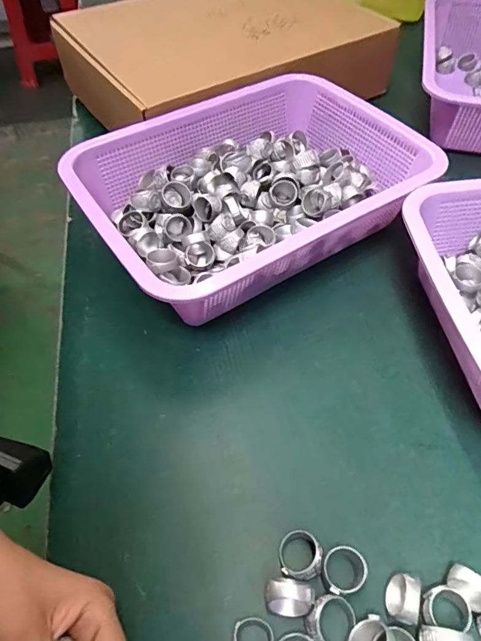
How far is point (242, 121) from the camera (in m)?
0.390
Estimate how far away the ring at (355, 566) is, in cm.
27.4
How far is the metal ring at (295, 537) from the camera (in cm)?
28.0
